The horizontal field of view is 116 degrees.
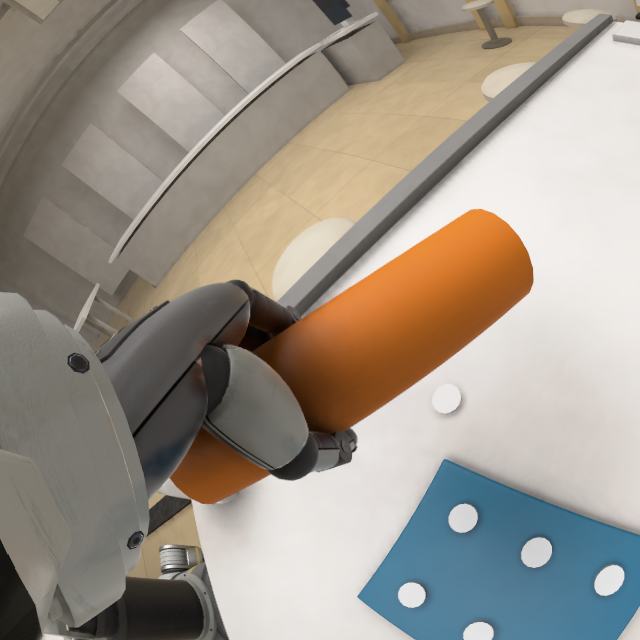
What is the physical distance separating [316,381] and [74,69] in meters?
6.550

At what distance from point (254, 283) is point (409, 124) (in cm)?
171.6

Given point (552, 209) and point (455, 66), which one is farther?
point (455, 66)

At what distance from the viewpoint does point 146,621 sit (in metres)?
0.333

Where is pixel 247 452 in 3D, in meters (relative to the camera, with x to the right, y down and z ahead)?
(-0.020, 0.037, 0.080)

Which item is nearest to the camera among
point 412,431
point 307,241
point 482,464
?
point 482,464

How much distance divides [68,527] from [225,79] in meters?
6.149

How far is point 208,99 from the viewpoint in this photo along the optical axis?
4.313 meters

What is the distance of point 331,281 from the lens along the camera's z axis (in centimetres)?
40.8

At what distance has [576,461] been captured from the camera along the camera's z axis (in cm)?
15.5

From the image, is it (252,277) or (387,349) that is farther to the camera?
(252,277)

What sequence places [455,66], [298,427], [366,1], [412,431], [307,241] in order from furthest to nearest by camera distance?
[366,1], [455,66], [307,241], [412,431], [298,427]

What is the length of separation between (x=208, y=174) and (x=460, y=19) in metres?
4.090

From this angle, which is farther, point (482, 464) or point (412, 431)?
point (412, 431)

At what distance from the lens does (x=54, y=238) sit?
13.377 feet

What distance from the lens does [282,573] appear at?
244 millimetres

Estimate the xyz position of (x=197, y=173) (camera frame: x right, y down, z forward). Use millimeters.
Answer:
(-1530, -1830, 3449)

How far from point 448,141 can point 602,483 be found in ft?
1.472

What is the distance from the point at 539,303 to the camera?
0.754 ft

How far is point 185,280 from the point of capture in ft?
10.815

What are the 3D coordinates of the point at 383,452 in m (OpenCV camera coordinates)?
(0.056, 0.117, 0.259)

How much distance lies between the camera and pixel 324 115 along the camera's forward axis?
343.9 cm

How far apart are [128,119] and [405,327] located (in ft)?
20.025
